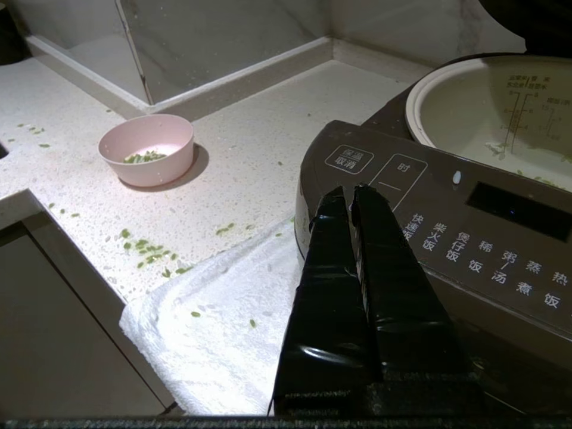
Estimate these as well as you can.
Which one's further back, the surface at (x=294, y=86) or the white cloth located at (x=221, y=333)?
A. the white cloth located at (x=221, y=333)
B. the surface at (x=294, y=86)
B
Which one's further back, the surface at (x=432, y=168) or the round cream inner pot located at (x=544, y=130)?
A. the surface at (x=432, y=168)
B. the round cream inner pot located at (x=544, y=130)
B
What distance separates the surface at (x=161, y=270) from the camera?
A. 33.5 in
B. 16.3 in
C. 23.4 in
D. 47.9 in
B
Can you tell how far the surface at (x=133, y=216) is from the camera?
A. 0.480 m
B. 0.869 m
A
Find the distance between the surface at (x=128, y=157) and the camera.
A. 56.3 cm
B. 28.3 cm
A
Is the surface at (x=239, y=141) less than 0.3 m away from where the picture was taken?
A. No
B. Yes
A
